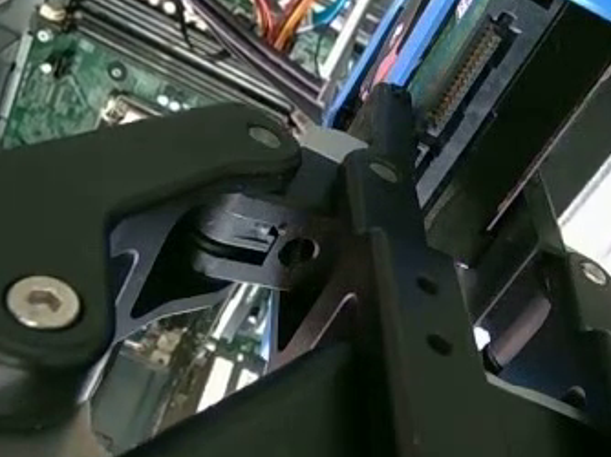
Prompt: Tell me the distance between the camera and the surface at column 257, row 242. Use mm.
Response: 109

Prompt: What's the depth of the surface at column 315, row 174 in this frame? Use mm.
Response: 115

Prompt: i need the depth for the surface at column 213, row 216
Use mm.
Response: 104

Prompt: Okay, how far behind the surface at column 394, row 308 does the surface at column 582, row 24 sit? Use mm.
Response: 34

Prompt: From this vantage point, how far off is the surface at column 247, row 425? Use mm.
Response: 73

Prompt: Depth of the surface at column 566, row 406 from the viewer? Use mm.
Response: 91

